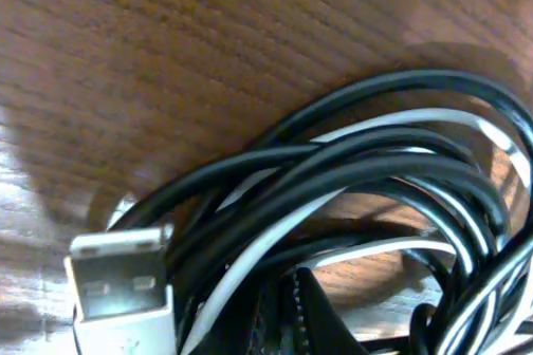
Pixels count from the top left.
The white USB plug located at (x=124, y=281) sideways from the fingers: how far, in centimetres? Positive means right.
-2.2
